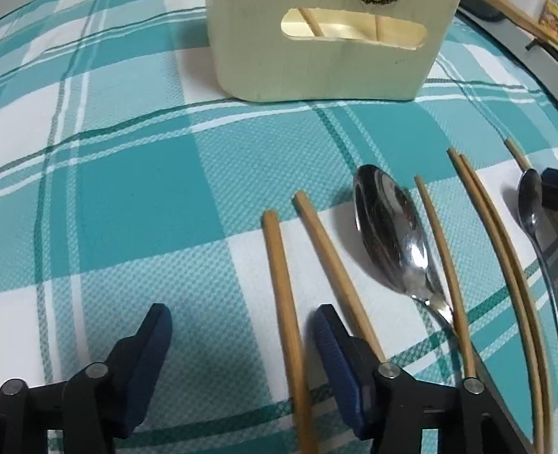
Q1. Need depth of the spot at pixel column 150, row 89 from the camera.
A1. 17.8cm

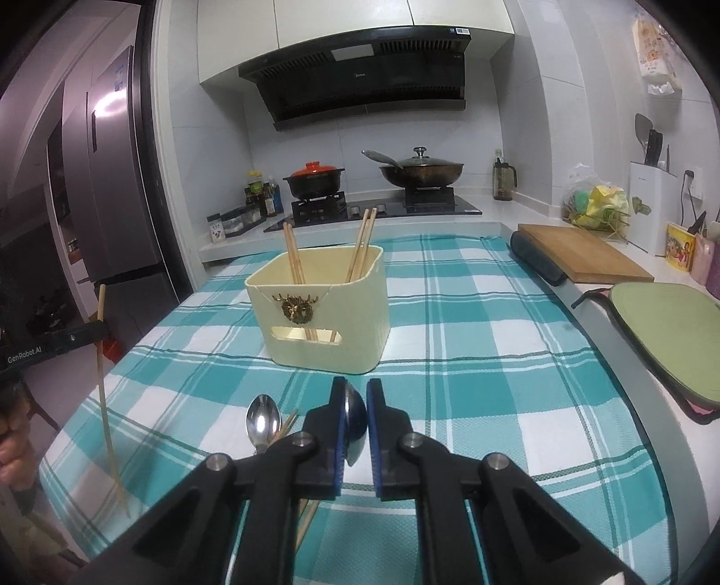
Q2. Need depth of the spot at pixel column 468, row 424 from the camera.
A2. 24.3cm

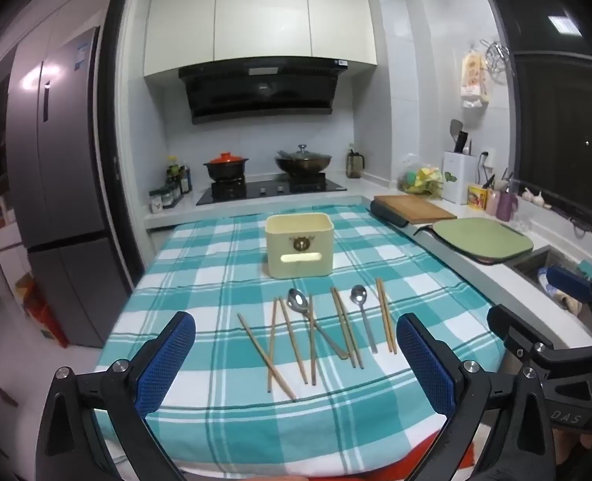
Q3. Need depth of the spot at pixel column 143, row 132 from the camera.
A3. 91.4cm

